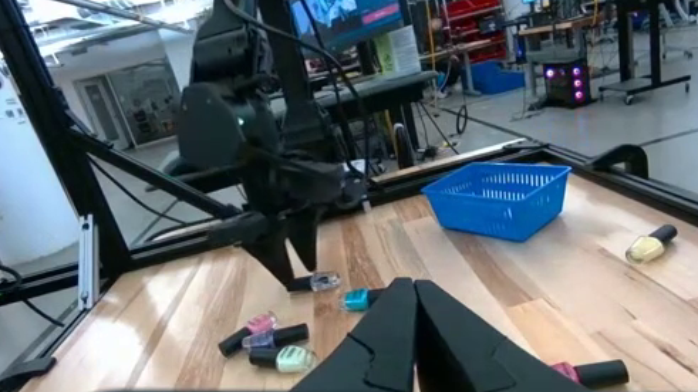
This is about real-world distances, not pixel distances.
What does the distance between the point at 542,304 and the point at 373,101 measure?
2.860ft

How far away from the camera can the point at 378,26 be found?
108.4 centimetres

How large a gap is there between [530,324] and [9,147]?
4295mm

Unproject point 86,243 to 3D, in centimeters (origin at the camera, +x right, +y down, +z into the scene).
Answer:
(-39.6, 7.3, 70.7)

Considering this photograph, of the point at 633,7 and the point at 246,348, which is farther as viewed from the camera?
the point at 633,7

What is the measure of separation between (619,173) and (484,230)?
0.712 ft

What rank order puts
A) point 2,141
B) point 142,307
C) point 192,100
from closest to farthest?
point 192,100 → point 142,307 → point 2,141

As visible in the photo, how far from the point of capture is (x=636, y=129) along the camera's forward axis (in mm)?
3468

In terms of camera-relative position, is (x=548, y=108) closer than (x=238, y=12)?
No

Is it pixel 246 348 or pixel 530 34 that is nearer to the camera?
pixel 246 348

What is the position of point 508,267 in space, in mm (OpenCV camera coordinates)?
(165, 75, 465)

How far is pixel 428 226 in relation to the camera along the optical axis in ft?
2.04

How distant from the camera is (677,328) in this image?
0.32 meters

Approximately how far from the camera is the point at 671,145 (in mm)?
3011

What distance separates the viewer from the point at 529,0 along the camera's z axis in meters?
4.45

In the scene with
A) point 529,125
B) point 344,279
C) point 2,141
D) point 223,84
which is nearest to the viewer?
point 223,84

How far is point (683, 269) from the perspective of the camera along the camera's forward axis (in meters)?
0.39

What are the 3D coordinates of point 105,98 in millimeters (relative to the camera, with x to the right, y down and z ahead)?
(-2363, -942, 4629)

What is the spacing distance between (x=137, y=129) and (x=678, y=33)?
6.16m

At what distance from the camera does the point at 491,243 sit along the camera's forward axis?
526mm

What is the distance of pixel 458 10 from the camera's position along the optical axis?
15.923 feet

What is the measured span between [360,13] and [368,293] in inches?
33.29

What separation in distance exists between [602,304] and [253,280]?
0.41 metres
